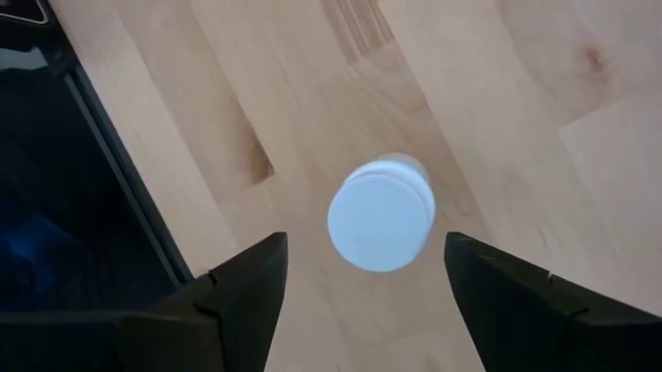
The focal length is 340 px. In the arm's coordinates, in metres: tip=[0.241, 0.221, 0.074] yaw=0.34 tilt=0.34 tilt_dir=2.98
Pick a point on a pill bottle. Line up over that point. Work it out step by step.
Pill bottle: at (382, 213)
Spot straight below the gripper: (368, 238)
Offset right in the image ≈ 0.004 m
Offset up in the image ≈ 0.009 m
Image right, in the arm's axes = (cos(yaw), sin(yaw)) = (cos(0.34), sin(0.34)) = (0.943, 0.333)
Image up, in the arm's axes = (-sin(yaw), cos(yaw)) = (-0.333, 0.943)
Move = offset right × image right + offset up × image up = 0.004 × (0.943, 0.333) + 0.009 × (-0.333, 0.943) = (0.001, 0.010) m
Goal = tip + move = (0.241, 0.221) + (0.001, 0.010) = (0.242, 0.231) m
Length of the move = √(0.001² + 0.010²) = 0.010 m
Lined up before the move (within 0.02 m)? 0.010 < 0.02, so yes
